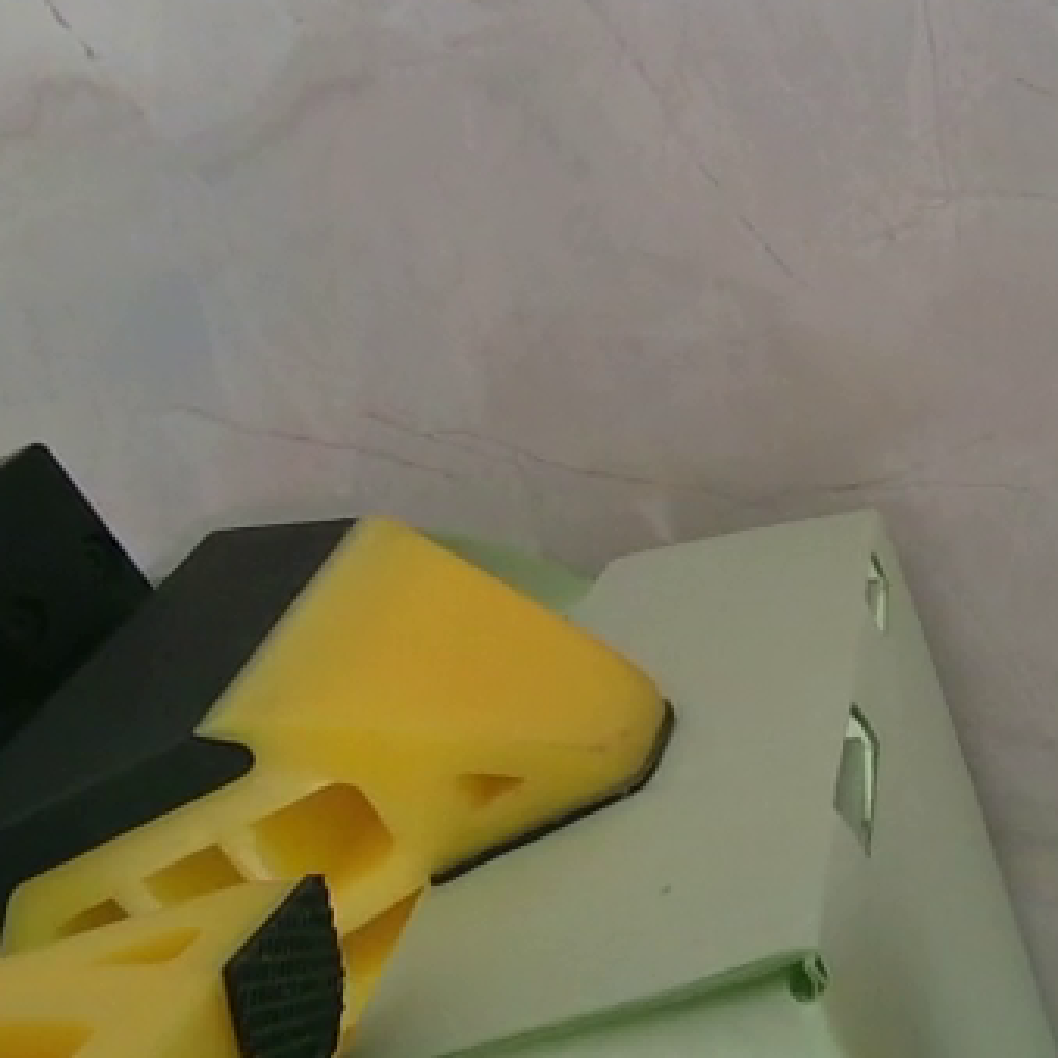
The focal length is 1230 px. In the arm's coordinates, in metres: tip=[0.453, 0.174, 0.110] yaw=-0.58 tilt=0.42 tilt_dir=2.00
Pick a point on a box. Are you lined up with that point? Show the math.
Box: pixel (744, 1000)
Where the gripper would land: (710, 944)
Offset right in the picture ≈ 0.006 m
Offset up in the picture ≈ 0.004 m
Picture right, in the arm's axes = (cos(yaw), sin(yaw)) = (cos(-0.58), sin(-0.58)) = (0.836, -0.548)
Picture up, in the arm's axes = (-sin(yaw), cos(yaw)) = (0.548, 0.836)
Move = offset right × picture right + offset up × picture up = 0.006 × (0.836, -0.548) + 0.004 × (0.548, 0.836) = (0.007, 0.000) m
Target = tip + move = (0.453, 0.174) + (0.007, 0.000) = (0.460, 0.174) m
Distance to move = √(0.007² + 0.000²) = 0.007 m
Lined up (within 0.02 m)? 0.007 < 0.02, so yes
